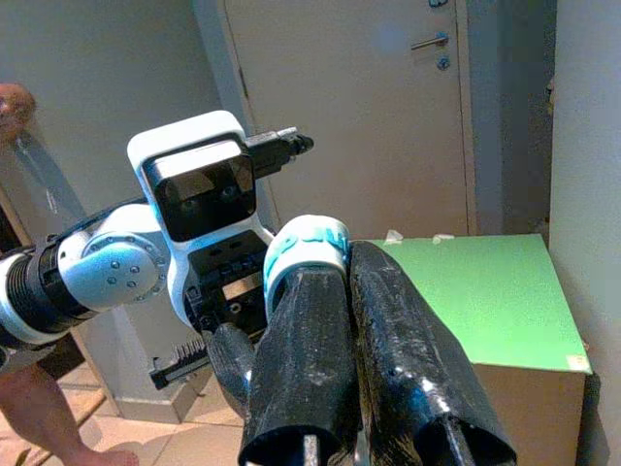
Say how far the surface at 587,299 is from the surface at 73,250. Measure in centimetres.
73.1cm
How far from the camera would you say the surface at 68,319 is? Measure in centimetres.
25.9cm
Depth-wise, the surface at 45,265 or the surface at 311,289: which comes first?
the surface at 311,289
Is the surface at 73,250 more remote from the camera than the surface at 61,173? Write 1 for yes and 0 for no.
0
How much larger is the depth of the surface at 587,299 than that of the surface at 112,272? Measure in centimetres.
39.8cm
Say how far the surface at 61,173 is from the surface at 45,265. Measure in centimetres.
78.3cm
